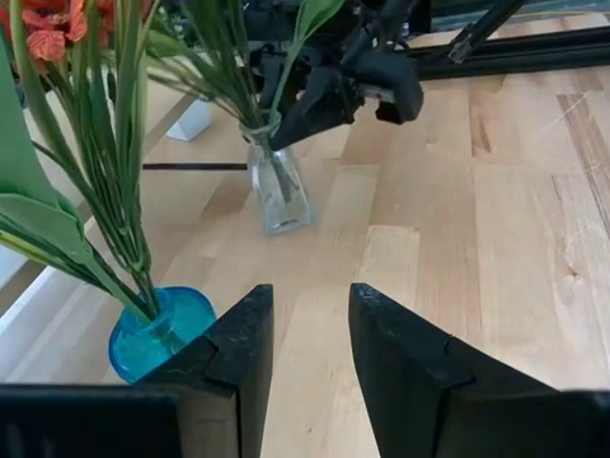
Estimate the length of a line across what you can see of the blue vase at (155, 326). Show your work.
Real size: about 7.0 cm
Endpoints: (110, 359), (201, 294)
Apparent size = sqrt((201 - 110)^2 + (359 - 294)^2) = 112 px
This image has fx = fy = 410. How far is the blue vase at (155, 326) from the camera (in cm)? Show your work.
Distance = focal length * real size / apparent size = 410 * 7.0 / 112 = 25.6 cm
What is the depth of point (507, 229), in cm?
35.8
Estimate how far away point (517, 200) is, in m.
0.38
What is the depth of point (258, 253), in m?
0.41
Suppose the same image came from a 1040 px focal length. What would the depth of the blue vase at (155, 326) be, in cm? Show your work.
Distance = focal length * real size / apparent size = 1040 * 7.0 / 112 = 65.0 cm
